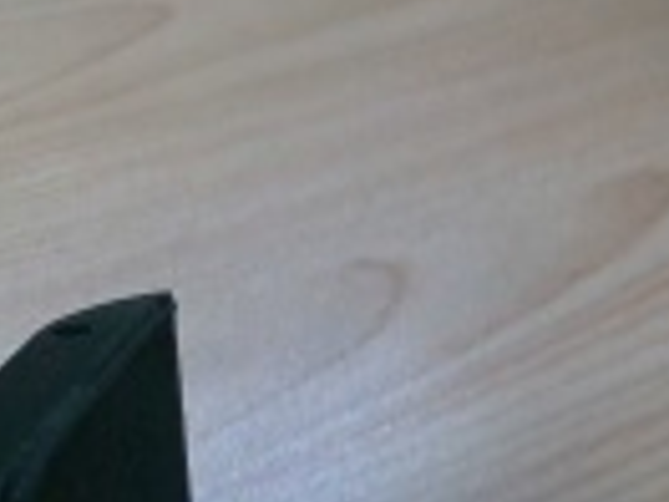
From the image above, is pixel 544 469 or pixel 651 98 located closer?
pixel 544 469

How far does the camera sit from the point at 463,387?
159 millimetres

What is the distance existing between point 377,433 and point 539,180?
52mm

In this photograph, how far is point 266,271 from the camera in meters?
0.170

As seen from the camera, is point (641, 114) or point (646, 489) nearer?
point (646, 489)

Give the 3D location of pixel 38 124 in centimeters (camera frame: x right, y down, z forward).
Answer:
(-4.7, -2.0, 18.4)

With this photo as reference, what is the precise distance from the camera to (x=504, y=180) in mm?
179

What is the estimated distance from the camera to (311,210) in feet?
0.578

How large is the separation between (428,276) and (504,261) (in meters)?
0.012

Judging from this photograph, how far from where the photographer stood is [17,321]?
0.165m

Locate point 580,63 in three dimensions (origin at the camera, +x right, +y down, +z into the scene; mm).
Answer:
(44, -33, 193)

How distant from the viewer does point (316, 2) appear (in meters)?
0.199

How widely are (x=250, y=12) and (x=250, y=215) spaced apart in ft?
0.140

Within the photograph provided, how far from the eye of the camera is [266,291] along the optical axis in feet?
0.552

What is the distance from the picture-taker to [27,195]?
0.581 ft

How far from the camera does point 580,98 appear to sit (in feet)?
0.618

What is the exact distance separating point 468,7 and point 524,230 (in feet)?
0.158

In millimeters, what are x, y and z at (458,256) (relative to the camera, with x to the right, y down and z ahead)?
(20, 1, 172)

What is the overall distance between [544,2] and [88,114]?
0.083 meters

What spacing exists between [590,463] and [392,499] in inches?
1.13
